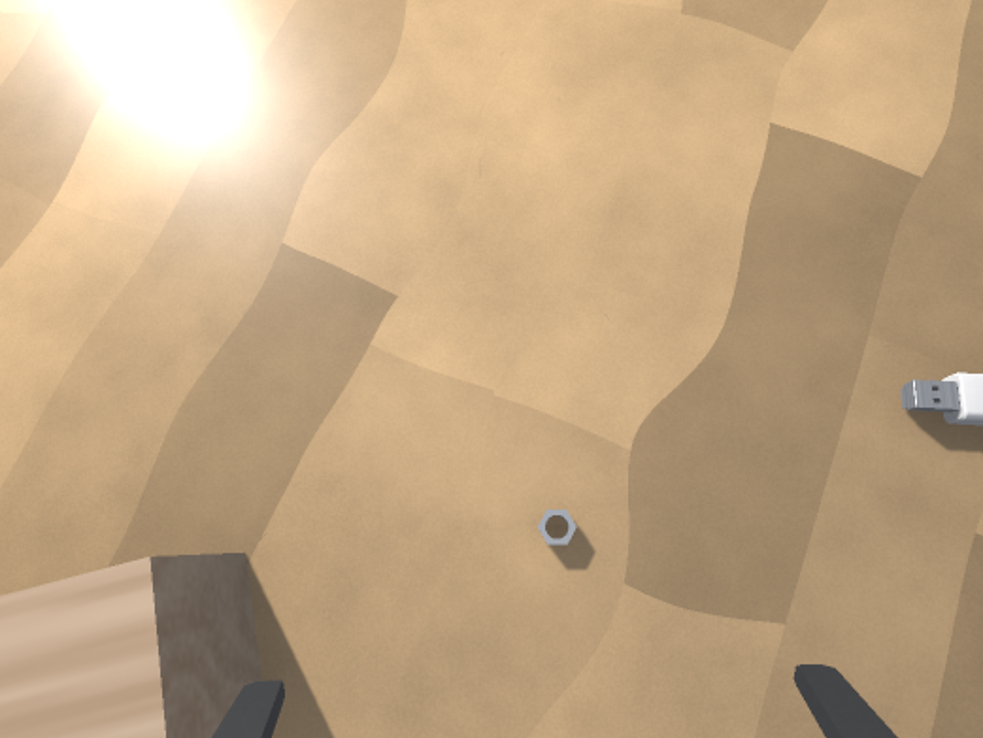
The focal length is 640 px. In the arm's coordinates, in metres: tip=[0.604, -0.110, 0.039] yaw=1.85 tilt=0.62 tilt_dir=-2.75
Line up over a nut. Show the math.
Nut: at (570, 527)
Spot straight below the gripper: (539, 637)
Gap right in the picture ≈ 0.010 m
Gap up in the picture ≈ 0.028 m
Picture right, in the arm's axes = (cos(yaw), sin(yaw)) = (cos(1.85), sin(1.85)) = (-0.276, 0.961)
Picture up, in the arm's axes = (-sin(yaw), cos(yaw)) = (-0.961, -0.276)
Move = gap right × picture right + gap up × picture up = 0.010 × (-0.276, 0.961) + 0.028 × (-0.961, -0.276) = (-0.030, 0.002) m
New position = tip + move = (0.604, -0.110) + (-0.030, 0.002) = (0.574, -0.108) m
Distance to move = √((-0.030)² + 0.002²) = 0.030 m
Already lined up (within 0.02 m)? 0.030 ≥ 0.02, so no
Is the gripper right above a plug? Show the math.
Plug: at (982, 399)
Spot straight below the gripper: (539, 637)
Gap right in the picture ≈ 0.126 m
Gap up in the picture ≈ 0.061 m
Picture right, in the arm's axes = (cos(yaw), sin(yaw)) = (cos(1.85), sin(1.85)) = (-0.276, 0.961)
Picture up, in the arm's axes = (-sin(yaw), cos(yaw)) = (-0.961, -0.276)
Move = gap right × picture right + gap up × picture up = 0.126 × (-0.276, 0.961) + 0.061 × (-0.961, -0.276) = (-0.093, 0.104) m
New position = tip + move = (0.604, -0.110) + (-0.093, 0.104) = (0.511, -0.006) m
Distance to move = √((-0.093)² + 0.104²) = 0.140 m
Lined up (within 0.02 m)? 0.140 ≥ 0.02, so no
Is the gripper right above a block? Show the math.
Block: at (66, 684)
Spot straight below the gripper: (539, 637)
Gap right in the picture ≈ -0.102 m
Gap up in the picture ≈ -0.002 m
Picture right, in the arm's axes = (cos(yaw), sin(yaw)) = (cos(1.85), sin(1.85)) = (-0.276, 0.961)
Picture up, in the arm's axes = (-sin(yaw), cos(yaw)) = (-0.961, -0.276)
Move = gap right × picture right + gap up × picture up = -0.102 × (-0.276, 0.961) + (-0.002) × (-0.961, -0.276) = (0.030, -0.097) m
New position = tip + move = (0.604, -0.110) + (0.030, -0.097) = (0.634, -0.207) m
Distance to move = √(0.030² + (-0.097)²) = 0.102 m
Lined up (within 0.02 m)? 0.102 ≥ 0.02, so no
